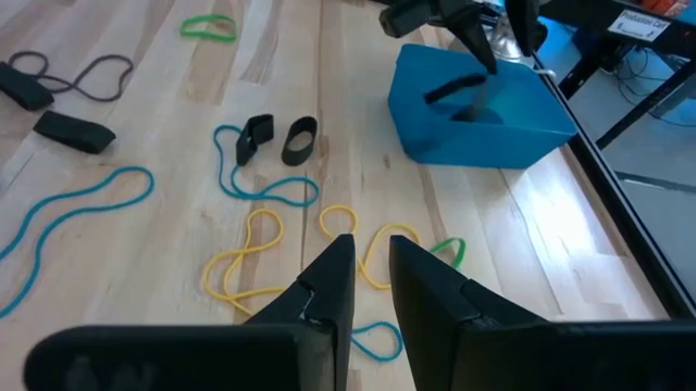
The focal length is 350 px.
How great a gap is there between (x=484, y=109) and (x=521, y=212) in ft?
0.544

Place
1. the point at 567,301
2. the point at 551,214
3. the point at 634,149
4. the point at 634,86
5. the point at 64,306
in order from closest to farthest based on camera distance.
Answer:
the point at 64,306 → the point at 567,301 → the point at 551,214 → the point at 634,149 → the point at 634,86

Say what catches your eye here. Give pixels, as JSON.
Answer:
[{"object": "bin", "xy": [477, 120]}]

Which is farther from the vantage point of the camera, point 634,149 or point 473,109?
point 634,149

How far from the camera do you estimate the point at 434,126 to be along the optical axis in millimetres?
335

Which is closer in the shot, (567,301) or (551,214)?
(567,301)

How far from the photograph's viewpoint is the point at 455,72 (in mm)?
426

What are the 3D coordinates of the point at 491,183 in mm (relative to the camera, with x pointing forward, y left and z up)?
(390, -160, 11)

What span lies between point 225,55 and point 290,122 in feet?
0.399

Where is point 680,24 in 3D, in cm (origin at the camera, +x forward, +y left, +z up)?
(112.9, -107.1, 54.1)

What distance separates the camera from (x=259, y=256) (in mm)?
266

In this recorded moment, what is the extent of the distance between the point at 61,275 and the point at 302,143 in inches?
8.36

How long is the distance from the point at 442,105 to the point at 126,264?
381mm

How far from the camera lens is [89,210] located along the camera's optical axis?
0.829 ft

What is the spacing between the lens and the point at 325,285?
2.84 inches

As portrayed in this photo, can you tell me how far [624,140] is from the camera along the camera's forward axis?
92.23 inches

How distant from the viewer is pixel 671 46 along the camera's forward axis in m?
1.189

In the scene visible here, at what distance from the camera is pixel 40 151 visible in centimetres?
27.0
